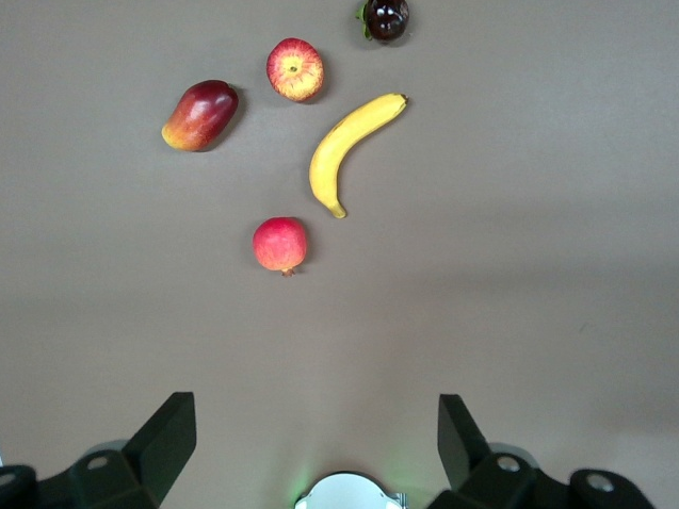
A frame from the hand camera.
is point [327, 408] further away than 300 mm from cam
Reply YES or NO.

YES

Checking: how far is point [187, 105] from my camera right now? I need it in mm.

Point [187, 105] sits about 554 mm away.

I need to know which is nearer the camera, point [63, 458] or point [521, 25].

The nearer one is point [521, 25].

Point [330, 347] — depth? I need it in mm.

Roughly 676 mm.

How far off is point [177, 295] from whoever took this picture? I need it in mm.

About 677 mm from the camera.

